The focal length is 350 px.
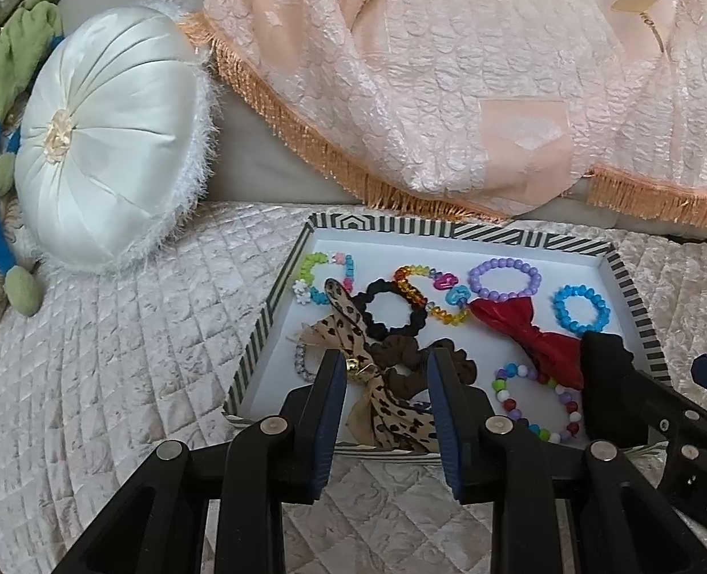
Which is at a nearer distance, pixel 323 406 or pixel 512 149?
pixel 323 406

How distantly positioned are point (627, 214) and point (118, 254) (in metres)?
0.648

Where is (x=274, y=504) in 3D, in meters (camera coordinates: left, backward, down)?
(0.017, -0.059, 0.043)

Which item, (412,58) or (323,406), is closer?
(323,406)

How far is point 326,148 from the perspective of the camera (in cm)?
40.3

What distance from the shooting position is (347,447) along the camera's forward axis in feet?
0.643

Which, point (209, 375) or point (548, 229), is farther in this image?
point (548, 229)

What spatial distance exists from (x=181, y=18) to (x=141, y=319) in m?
0.373

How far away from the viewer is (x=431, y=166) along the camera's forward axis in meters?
0.349

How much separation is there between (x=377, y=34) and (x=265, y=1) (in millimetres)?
137

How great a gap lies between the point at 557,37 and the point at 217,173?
1.616ft

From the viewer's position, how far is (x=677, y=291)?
11.12 inches

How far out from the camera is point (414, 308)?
295mm

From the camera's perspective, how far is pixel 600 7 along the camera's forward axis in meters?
0.248

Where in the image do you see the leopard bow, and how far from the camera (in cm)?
[354,342], 24.7 cm

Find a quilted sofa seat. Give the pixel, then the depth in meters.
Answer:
[103, 342], 0.300 meters

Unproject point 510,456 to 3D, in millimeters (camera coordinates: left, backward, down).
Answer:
(-33, -64, 37)

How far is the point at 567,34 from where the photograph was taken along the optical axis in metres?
0.264

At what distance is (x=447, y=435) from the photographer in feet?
0.268
